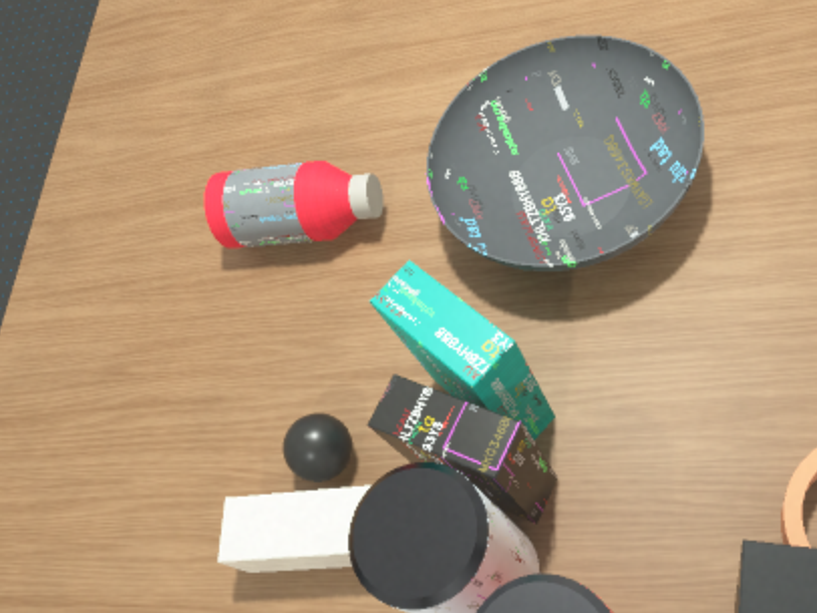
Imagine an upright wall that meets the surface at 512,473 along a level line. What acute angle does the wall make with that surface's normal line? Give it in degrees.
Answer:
90
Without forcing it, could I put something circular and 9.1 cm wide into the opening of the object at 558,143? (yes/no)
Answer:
Yes
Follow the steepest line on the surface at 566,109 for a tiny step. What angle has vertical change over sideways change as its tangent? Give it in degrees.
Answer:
31
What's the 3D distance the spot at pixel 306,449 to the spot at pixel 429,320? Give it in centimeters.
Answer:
12.7
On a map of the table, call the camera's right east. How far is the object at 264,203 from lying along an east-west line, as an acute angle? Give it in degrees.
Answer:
7
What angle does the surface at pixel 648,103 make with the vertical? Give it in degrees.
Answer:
50
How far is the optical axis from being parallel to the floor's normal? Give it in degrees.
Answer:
35
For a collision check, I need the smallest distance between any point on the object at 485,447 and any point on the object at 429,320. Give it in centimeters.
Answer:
0.4
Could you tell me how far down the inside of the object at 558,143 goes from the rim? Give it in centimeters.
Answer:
4.5
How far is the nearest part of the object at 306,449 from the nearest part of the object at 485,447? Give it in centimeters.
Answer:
4.6
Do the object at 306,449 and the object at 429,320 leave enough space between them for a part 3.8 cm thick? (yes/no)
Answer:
Yes
